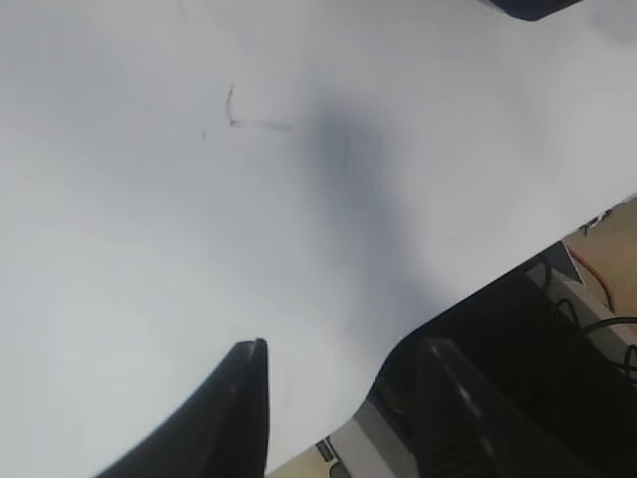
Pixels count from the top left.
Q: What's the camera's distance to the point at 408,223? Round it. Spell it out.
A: Thirteen inches.
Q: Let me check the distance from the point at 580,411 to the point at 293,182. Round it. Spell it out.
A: Twenty inches.
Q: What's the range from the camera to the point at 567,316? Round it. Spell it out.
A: Thirty-two inches.
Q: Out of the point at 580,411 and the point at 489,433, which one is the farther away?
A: The point at 580,411.
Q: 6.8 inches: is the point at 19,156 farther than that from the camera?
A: Yes.
